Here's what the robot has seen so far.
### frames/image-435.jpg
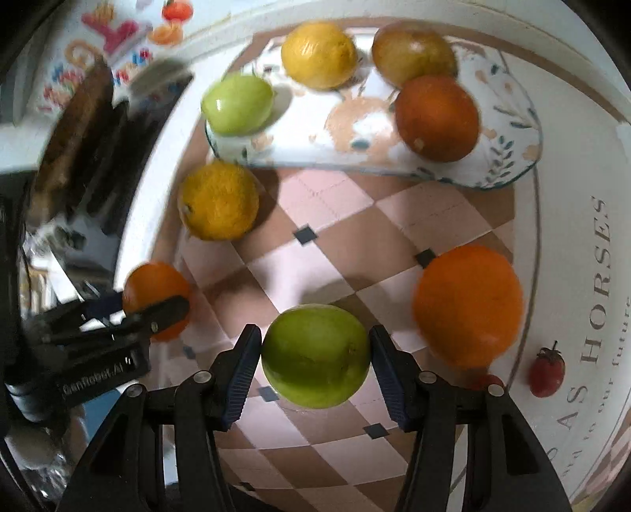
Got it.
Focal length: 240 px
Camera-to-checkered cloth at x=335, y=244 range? 158 millimetres, roughly.
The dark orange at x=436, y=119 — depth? Roughly 92 millimetres from the viewpoint.
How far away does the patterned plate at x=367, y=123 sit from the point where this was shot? About 153 millimetres.
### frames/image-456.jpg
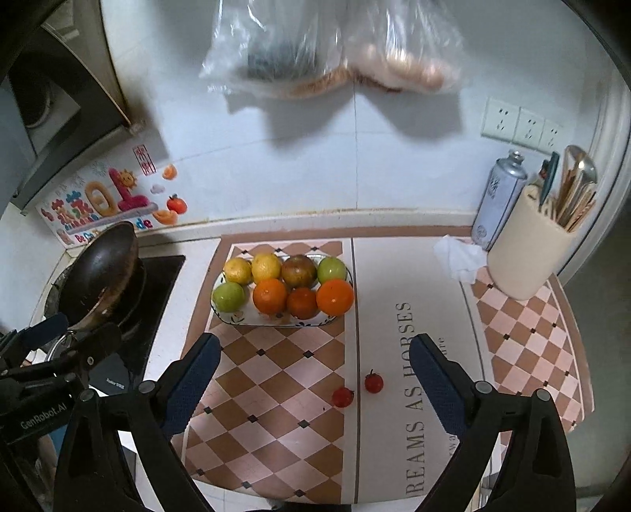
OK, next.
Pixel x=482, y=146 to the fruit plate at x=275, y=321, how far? Just about 547 millimetres.
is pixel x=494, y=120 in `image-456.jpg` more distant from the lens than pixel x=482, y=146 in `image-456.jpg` Nope
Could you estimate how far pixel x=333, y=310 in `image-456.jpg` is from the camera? The depth is 375 millimetres.
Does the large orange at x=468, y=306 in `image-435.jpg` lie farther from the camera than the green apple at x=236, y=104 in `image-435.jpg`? Nope
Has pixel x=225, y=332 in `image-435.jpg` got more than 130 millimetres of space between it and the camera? Yep
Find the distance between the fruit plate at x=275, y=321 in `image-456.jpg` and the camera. Around 419 millimetres.
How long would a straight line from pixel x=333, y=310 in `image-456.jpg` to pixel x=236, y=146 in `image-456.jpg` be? Best guess: 357 millimetres.
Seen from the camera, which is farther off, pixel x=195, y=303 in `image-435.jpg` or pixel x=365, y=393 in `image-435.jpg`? My answer is pixel x=195, y=303 in `image-435.jpg`.
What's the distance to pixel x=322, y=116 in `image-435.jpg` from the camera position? Around 166 millimetres.
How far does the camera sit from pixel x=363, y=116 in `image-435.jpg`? The camera is 155 millimetres from pixel x=363, y=116 in `image-435.jpg`.
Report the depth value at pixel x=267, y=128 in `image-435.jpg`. The camera is 179 millimetres from pixel x=267, y=128 in `image-435.jpg`.
